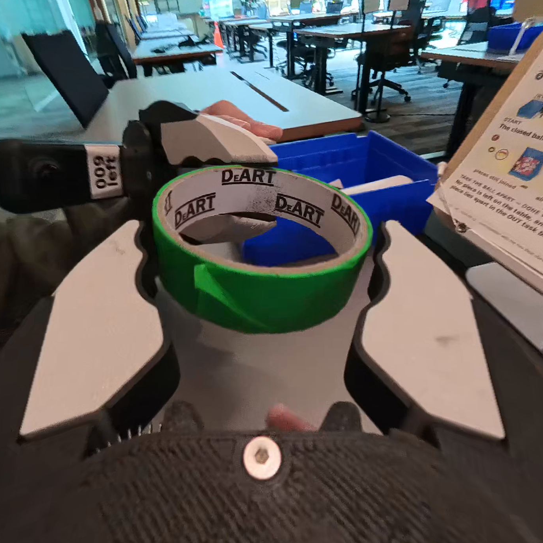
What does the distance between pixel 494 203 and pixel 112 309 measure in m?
0.35

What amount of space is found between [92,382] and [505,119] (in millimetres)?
406

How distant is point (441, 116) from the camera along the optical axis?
3103mm

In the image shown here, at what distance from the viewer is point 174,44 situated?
9.200ft

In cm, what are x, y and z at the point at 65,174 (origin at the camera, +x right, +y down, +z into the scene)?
(-13.7, -6.5, 19.9)

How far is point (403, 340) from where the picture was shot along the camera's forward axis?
3.03 inches

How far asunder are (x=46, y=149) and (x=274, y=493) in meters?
0.22

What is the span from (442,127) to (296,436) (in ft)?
11.42

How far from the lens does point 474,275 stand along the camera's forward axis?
42.2 cm

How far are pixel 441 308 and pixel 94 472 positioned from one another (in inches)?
3.22

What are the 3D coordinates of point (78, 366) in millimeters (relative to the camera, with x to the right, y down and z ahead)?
(-41, 20, 69)

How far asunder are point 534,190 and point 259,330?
12.41 inches

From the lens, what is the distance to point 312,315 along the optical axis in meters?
0.11

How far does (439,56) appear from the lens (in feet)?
5.70

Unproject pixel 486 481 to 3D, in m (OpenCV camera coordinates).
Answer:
(0.034, 0.033, 0.056)

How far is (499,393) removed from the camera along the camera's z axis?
6.8 centimetres

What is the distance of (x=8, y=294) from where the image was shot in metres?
0.34

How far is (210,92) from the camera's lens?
1.17m
